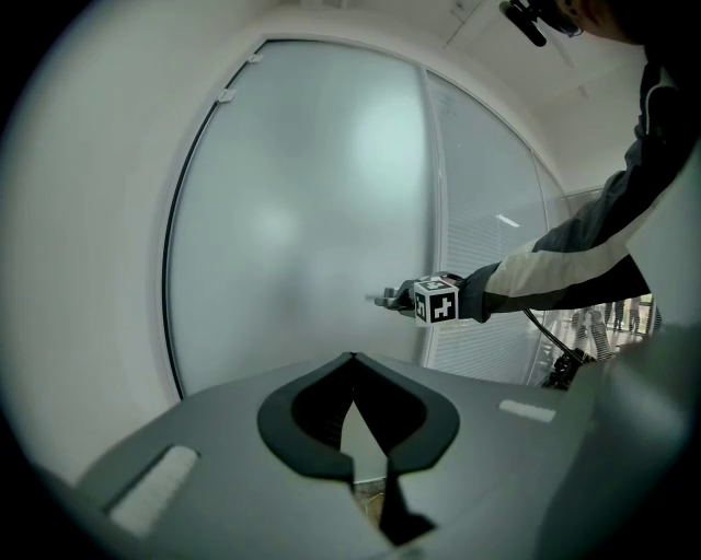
<question>Work out how far the surface at (490,208) is from the camera's viewpoint. A rough figure will do.</question>
<answer>approximately 0.60 m</answer>
<question>Determine the distance from the surface at (458,158) to the surface at (303,139). A rough figure will do.</question>
<answer>approximately 0.63 m</answer>
<question>What's the z-distance of the surface at (458,158) from the camera? A rough figure will do.</question>
<answer>approximately 0.55 m</answer>
<question>The surface at (410,221) is how far from the camera? A rough figure will do.</question>
<answer>approximately 0.53 m</answer>
